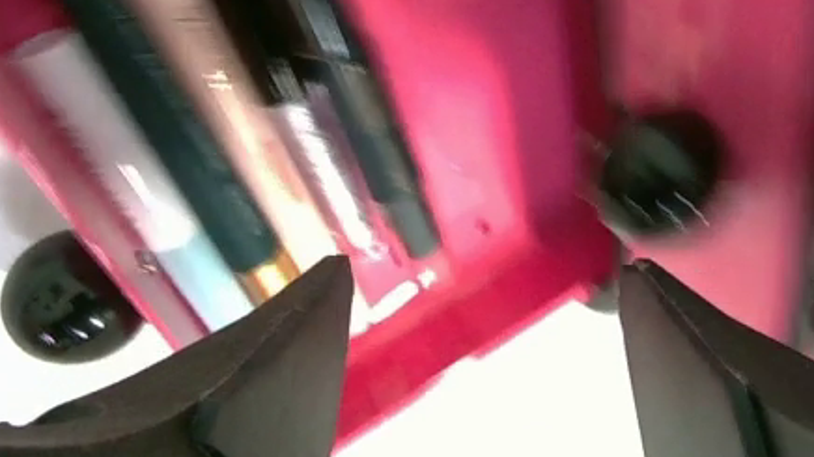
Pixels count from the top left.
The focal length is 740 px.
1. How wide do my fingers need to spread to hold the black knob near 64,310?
2.3cm
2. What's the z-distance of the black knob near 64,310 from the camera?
15.3cm
